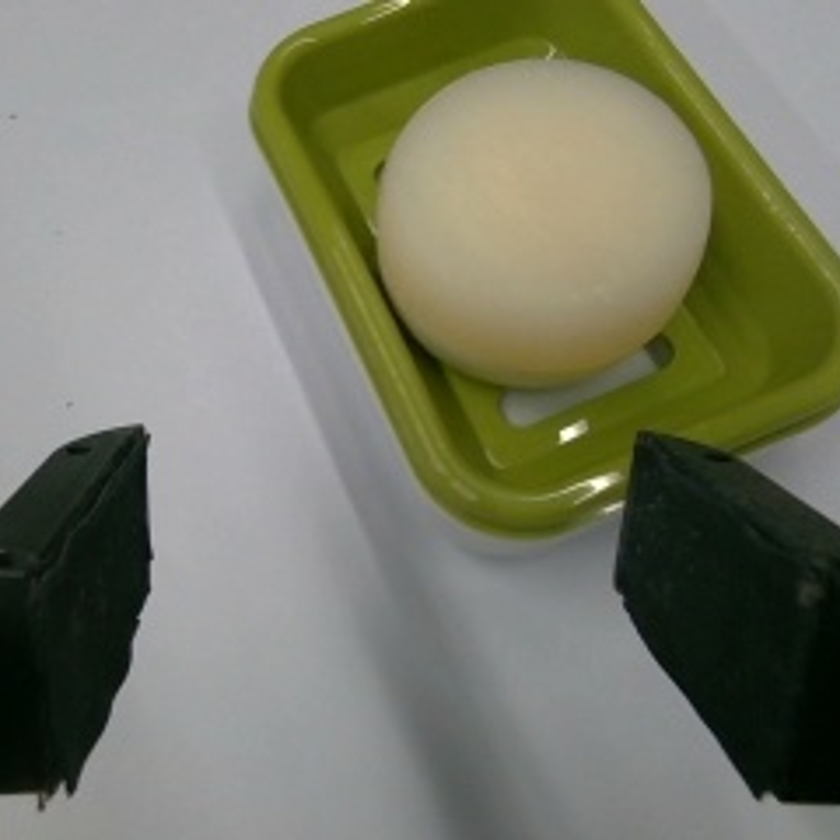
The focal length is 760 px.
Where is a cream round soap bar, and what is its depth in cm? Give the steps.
Location: (544, 197)
Opposite edges: (376, 224), (708, 224)
Apparent size = 708 − 376 = 332 px
Real size ≈ 6.3 cm
Depth = focal length × real size / apparent size = 760 × 6.3 / 332 = 14.4 cm
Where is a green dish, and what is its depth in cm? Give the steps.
Location: (757, 355)
Opposite edges: (348, 325), (744, 139)
Apparent size = √((744 − 348)² + (325 − 139)²) = 438 px
Real size ≈ 9.1 cm
Depth = focal length × real size / apparent size = 760 × 9.1 / 438 = 15.8 cm
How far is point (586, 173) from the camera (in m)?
0.14
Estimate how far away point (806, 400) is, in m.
0.14
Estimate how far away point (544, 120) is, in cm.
14.8
